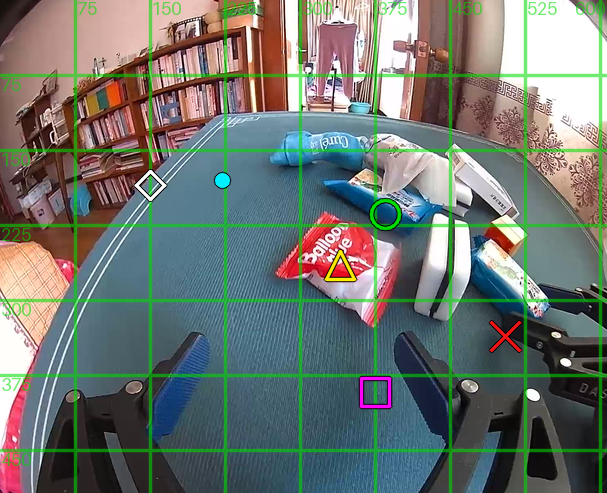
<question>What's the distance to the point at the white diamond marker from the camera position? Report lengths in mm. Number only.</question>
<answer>289</answer>
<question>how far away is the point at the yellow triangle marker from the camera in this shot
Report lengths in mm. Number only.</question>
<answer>150</answer>
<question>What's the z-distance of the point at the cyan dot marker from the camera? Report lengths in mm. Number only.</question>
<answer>282</answer>
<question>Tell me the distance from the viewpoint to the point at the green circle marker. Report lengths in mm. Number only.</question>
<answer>208</answer>
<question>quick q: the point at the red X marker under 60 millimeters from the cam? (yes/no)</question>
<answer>No.</answer>
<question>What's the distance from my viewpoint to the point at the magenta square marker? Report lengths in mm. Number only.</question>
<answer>119</answer>
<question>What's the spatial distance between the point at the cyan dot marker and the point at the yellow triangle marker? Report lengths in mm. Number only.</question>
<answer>200</answer>
